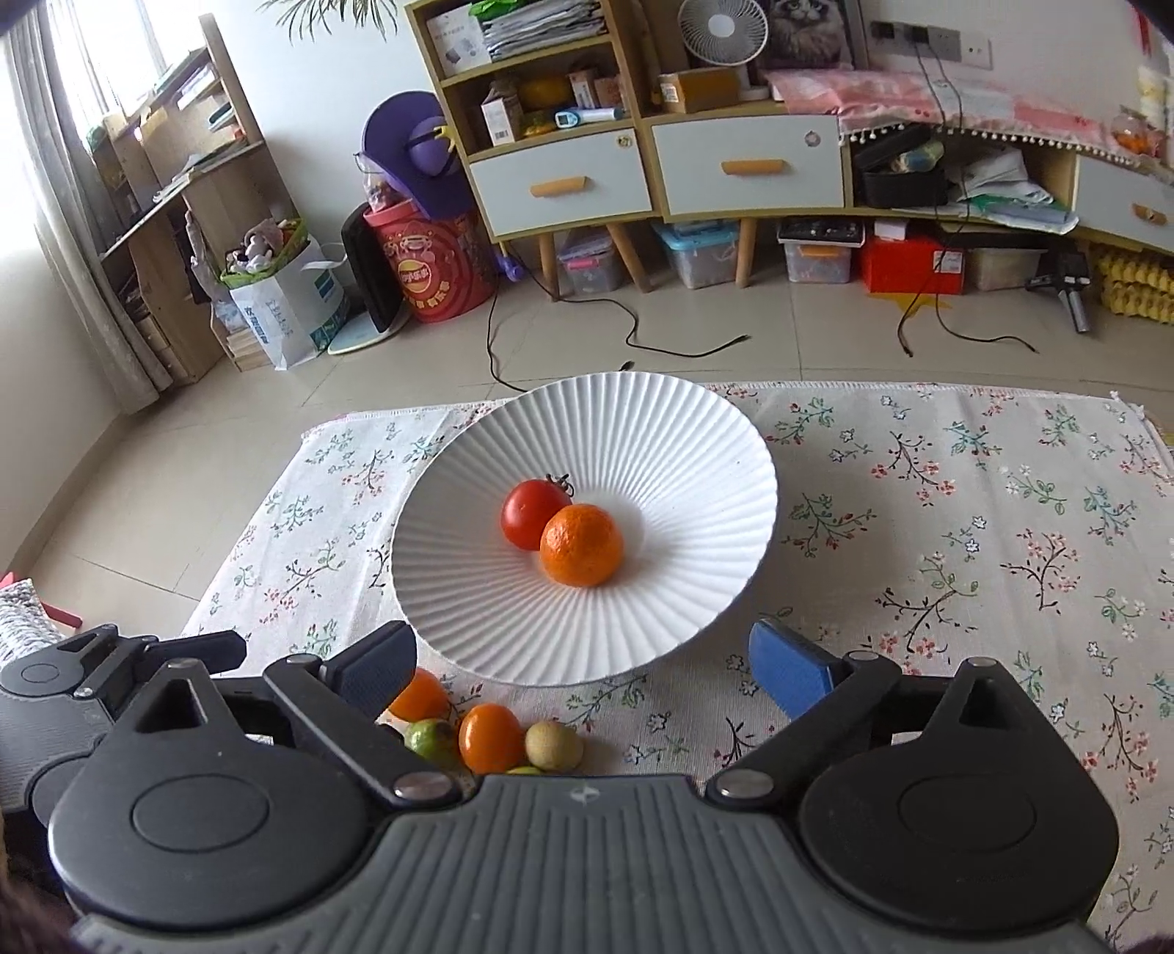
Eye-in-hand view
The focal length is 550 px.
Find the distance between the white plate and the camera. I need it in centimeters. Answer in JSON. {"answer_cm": 31.7}
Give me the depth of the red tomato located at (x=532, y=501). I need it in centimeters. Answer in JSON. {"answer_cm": 29.3}
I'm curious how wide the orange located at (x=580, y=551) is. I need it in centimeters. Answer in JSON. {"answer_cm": 4.1}
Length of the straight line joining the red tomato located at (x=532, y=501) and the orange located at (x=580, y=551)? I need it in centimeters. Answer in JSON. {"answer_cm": 4.7}
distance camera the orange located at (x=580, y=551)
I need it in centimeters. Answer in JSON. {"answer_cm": 26.1}
